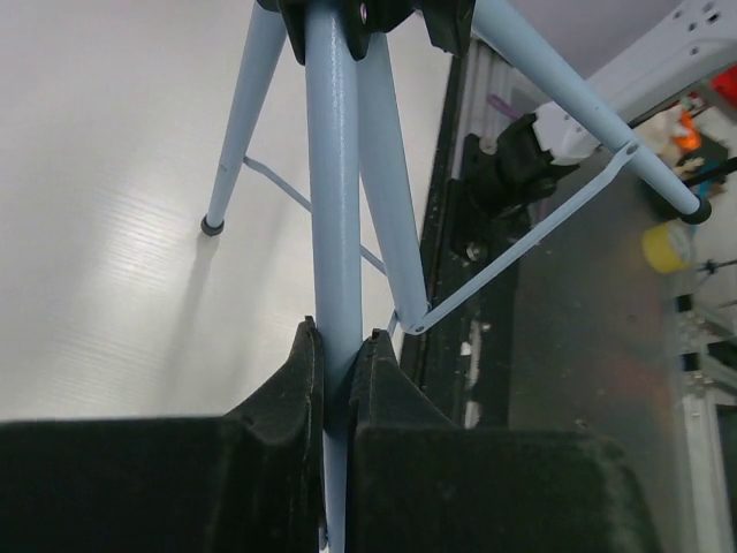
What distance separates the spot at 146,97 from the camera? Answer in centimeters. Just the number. 43.3
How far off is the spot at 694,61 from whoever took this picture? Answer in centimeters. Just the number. 35.9
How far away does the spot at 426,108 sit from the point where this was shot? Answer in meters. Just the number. 0.632
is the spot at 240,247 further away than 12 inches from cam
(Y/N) Y
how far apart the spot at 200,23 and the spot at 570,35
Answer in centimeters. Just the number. 54.9
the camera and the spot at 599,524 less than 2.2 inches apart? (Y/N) Y
